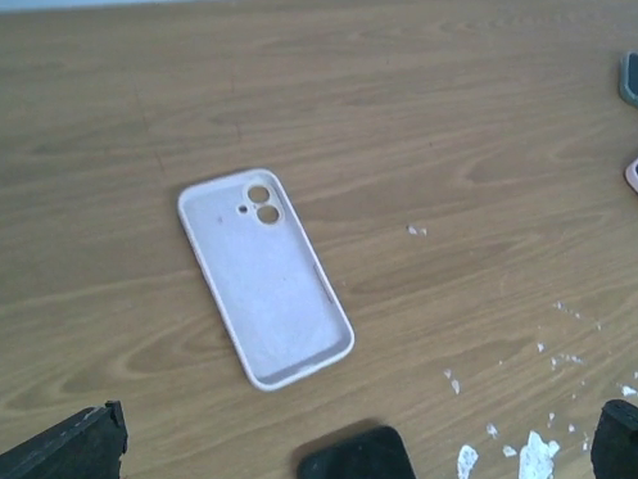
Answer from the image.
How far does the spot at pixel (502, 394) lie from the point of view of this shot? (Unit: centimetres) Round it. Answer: 36 centimetres
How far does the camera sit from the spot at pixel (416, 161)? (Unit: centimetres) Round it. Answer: 43 centimetres
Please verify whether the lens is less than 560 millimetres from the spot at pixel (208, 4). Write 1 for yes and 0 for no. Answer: 1
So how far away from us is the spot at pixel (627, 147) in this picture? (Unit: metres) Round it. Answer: 0.51 metres
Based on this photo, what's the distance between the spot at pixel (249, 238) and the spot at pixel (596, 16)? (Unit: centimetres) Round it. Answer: 52 centimetres
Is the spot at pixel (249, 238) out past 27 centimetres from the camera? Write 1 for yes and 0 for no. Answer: 1
